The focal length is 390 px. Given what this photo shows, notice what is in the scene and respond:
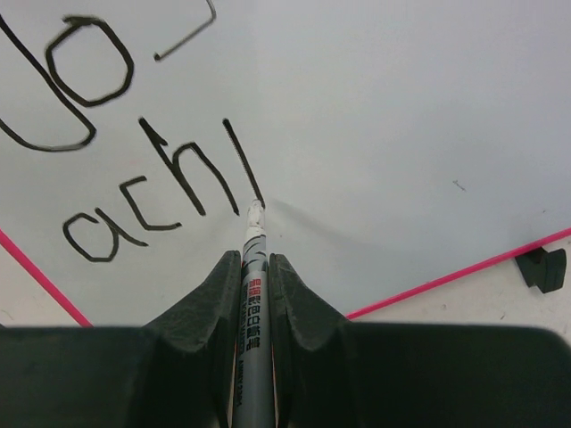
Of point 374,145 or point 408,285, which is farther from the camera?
point 408,285

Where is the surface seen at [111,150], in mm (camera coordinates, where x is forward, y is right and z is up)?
(177, -82, 30)

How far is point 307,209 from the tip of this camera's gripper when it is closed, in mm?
73

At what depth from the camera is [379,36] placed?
0.568 ft

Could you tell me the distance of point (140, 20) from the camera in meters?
0.15

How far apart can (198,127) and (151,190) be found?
4.1 cm

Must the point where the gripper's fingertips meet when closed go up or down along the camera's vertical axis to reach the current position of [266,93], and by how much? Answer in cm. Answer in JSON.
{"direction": "up", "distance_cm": 7.3}

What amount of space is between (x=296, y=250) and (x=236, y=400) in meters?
0.15

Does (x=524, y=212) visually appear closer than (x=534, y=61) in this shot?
No

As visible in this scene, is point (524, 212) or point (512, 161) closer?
point (512, 161)

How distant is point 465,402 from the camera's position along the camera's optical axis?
1.17 inches

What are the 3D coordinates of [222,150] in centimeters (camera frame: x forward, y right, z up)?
(18.7, -3.1, 3.1)

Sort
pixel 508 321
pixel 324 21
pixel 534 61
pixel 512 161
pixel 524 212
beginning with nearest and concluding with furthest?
pixel 324 21
pixel 534 61
pixel 512 161
pixel 524 212
pixel 508 321

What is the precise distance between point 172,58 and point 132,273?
0.12m

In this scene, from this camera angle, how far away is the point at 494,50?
0.610 feet

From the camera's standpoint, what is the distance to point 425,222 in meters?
0.23

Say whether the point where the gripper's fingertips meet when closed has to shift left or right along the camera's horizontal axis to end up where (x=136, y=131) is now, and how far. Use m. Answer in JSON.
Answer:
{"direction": "left", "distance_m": 0.057}

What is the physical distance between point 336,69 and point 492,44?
0.07m

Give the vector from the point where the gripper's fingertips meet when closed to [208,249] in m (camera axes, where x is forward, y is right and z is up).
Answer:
(0.068, -0.032, -0.002)

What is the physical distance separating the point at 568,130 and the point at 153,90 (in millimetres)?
217

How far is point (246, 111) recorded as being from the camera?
0.18 metres

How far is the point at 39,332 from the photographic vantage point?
0.103 feet

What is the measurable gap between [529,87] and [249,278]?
0.571ft

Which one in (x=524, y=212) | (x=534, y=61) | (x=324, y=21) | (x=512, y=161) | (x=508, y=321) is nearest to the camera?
(x=324, y=21)

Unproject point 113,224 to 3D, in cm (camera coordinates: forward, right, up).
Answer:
(19.7, -9.0, -0.5)

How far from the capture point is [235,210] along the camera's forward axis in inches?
8.13

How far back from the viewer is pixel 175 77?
0.542ft
